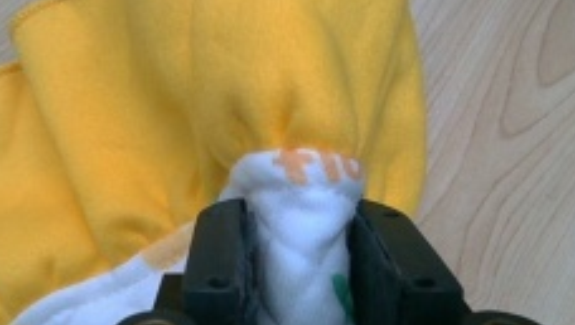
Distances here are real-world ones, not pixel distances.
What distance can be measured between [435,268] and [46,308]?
99 millimetres

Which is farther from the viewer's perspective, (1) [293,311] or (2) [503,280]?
(2) [503,280]

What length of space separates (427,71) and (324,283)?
0.139m

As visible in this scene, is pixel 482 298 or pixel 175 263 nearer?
pixel 175 263

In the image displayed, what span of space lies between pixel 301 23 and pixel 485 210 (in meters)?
0.116

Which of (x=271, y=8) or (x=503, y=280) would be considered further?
(x=503, y=280)

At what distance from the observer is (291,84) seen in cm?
10.1

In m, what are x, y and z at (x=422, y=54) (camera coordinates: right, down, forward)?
(0.050, -0.040, 0.217)

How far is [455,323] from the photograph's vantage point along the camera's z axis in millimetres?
76

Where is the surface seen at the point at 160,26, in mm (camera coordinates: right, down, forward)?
(-33, -35, 142)

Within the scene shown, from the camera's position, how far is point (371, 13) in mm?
123

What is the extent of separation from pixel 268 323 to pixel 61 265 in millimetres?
82

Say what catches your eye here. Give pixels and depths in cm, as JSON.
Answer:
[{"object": "crumpled yellow-and-white quilted cloth", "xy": [235, 76], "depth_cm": 10.4}]

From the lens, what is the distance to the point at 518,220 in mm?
194

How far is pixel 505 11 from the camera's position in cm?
23.0

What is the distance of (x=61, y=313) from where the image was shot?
0.131 meters

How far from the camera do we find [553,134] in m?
0.210

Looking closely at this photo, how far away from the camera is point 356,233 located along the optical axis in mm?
98
